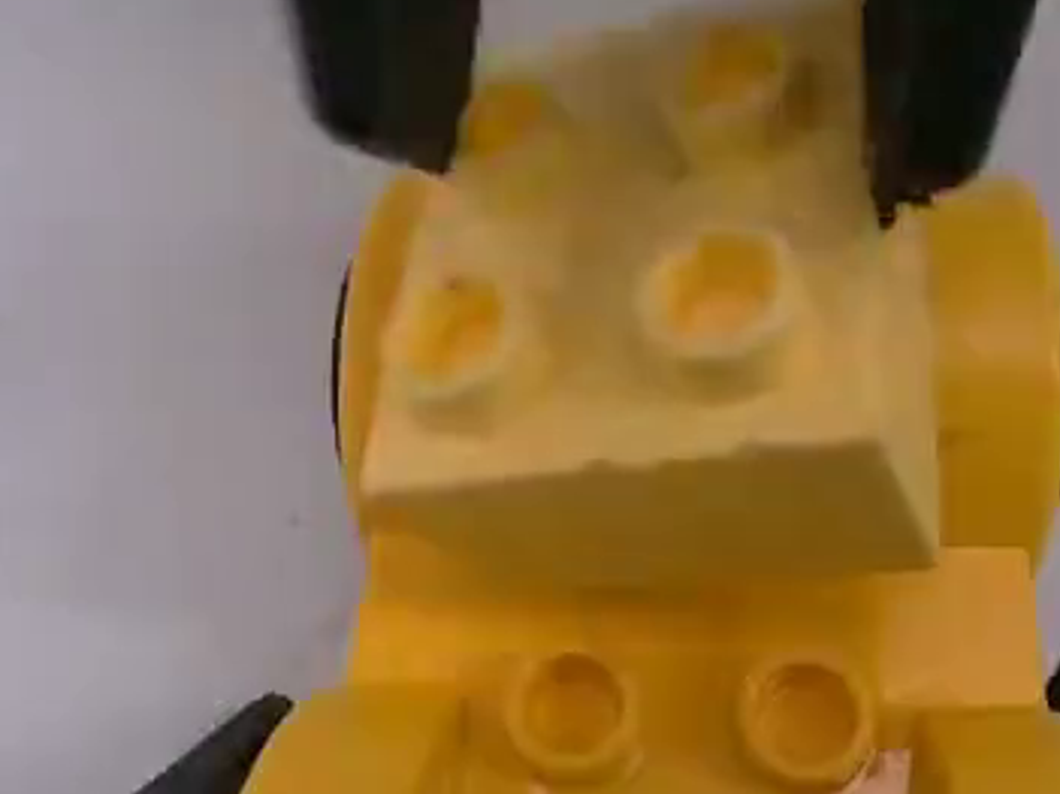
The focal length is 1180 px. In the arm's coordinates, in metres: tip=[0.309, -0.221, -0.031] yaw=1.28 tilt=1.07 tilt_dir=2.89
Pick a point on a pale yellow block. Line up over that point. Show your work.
Pale yellow block: at (650, 345)
Spot straight below the gripper: (681, 753)
Offset right in the picture: about 0.001 m
Offset up in the picture: about 0.012 m
Picture right, in the arm's axes = (cos(yaw), sin(yaw)) = (cos(1.28), sin(1.28)) = (0.287, 0.958)
Picture up, in the arm's axes = (-sin(yaw), cos(yaw)) = (-0.958, 0.287)
Move = offset right * picture right + offset up * picture up = 0.001 * (0.287, 0.958) + 0.012 * (-0.958, 0.287) = (-0.011, 0.004) m
Target = tip + move = (0.309, -0.221) + (-0.011, 0.004) = (0.298, -0.217) m
Distance to move = sqrt((-0.011)^2 + 0.004^2) = 0.012 m
Already lined up (within 0.02 m)? 0.012 < 0.02, so yes
